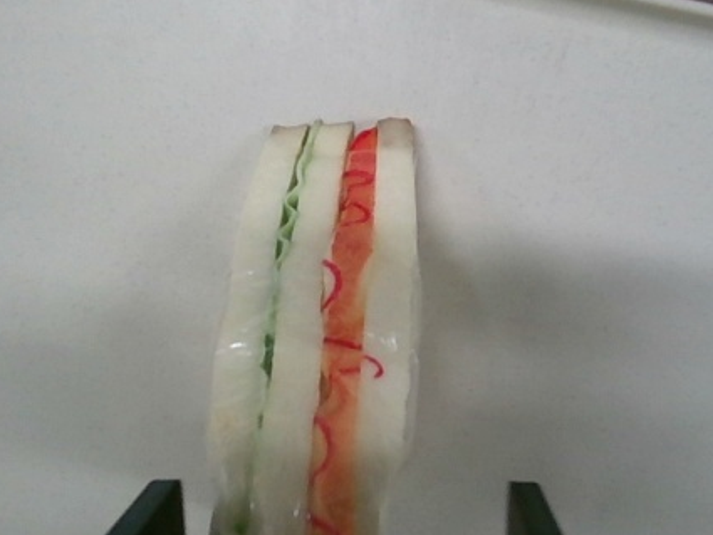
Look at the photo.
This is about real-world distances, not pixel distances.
The spot at pixel column 705, row 104 and the spot at pixel column 182, row 277 sit about 185 mm from each other.
The camera sees the spot at pixel column 705, row 104 at a depth of 204 mm.
From the lens, the spot at pixel column 158, row 193 is about 228 mm away.
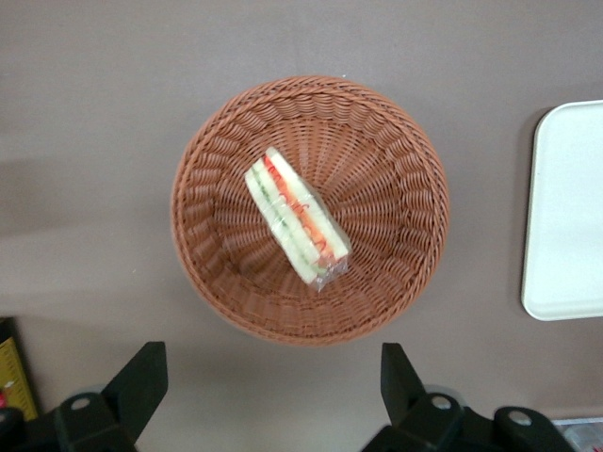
The spot at pixel column 308, row 199 and the spot at pixel column 505, row 401 sit about 425 mm from each other.
The camera sees the spot at pixel column 174, row 381 at a depth of 503 mm.
From the lens, the spot at pixel column 505, row 401 is about 513 mm away.
